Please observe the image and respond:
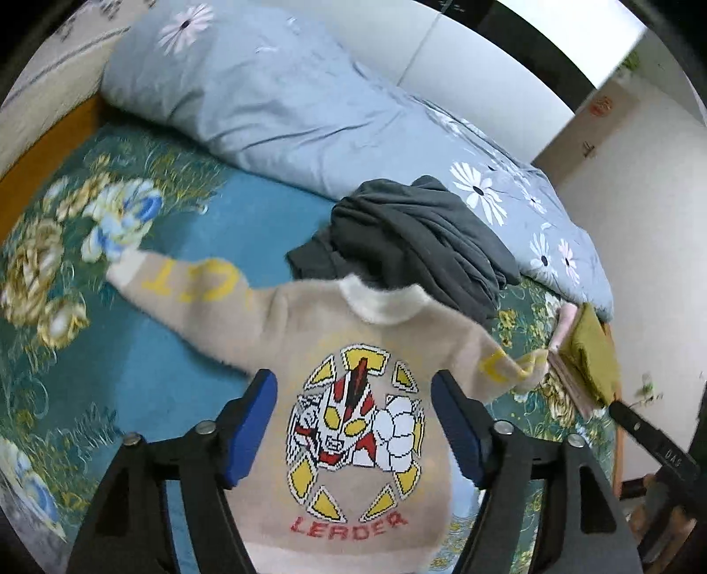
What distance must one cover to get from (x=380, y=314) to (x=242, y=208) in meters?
0.312

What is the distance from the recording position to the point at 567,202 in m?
2.039

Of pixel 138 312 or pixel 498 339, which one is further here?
pixel 498 339

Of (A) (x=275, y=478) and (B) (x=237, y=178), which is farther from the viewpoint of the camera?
(B) (x=237, y=178)

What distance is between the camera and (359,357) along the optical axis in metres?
0.383

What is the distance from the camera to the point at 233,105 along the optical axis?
0.423 meters

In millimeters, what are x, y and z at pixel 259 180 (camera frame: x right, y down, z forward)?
(-191, -249, 495)

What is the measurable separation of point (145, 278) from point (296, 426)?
0.308 metres

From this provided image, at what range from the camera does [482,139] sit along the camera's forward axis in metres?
1.001

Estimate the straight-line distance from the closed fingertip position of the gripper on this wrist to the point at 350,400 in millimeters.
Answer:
240

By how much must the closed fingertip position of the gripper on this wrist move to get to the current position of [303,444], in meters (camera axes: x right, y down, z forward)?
(-0.062, 0.146, 0.177)

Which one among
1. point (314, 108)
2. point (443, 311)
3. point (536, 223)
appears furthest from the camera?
point (536, 223)

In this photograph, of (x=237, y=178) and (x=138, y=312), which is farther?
(x=237, y=178)

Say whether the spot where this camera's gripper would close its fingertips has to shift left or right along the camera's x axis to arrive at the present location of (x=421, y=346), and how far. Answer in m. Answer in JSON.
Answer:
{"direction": "right", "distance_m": 0.099}

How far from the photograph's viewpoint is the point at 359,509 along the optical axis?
27.9cm

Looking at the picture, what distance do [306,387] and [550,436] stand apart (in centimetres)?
58.2

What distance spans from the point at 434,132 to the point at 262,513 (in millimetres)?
1038

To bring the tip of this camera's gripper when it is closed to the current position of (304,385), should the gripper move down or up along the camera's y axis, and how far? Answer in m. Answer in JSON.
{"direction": "down", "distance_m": 0.074}

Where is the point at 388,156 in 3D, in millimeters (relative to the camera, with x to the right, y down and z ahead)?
(86, -350, 585)

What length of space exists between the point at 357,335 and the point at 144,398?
0.321 meters

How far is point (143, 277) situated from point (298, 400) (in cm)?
29.6

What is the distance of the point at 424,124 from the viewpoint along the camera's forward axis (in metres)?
0.754

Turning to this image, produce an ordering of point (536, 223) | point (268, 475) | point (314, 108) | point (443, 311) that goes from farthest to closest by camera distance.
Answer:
point (536, 223), point (314, 108), point (443, 311), point (268, 475)

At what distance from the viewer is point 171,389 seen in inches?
11.24

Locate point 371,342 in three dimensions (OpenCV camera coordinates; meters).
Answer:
(0.028, 0.060, 0.398)

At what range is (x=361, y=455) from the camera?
0.319m

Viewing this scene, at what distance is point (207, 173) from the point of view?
458 millimetres
